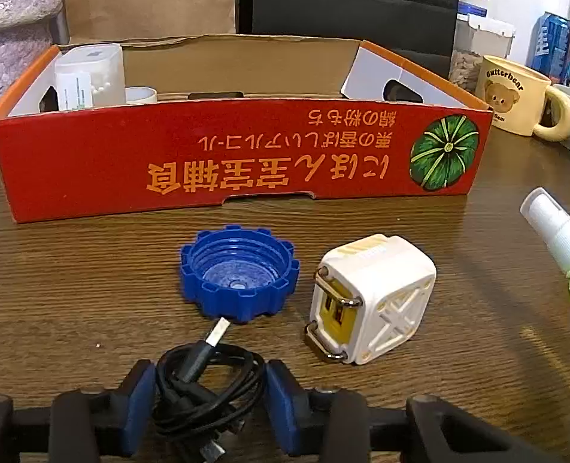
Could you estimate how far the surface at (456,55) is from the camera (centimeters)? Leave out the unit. 52.8
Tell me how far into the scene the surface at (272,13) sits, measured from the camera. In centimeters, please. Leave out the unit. 44.8
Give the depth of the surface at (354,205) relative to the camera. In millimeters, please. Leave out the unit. 293
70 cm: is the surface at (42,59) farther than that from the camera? Nope
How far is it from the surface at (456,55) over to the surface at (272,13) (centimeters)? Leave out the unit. 25.1
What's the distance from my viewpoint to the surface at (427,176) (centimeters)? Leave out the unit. 30.6
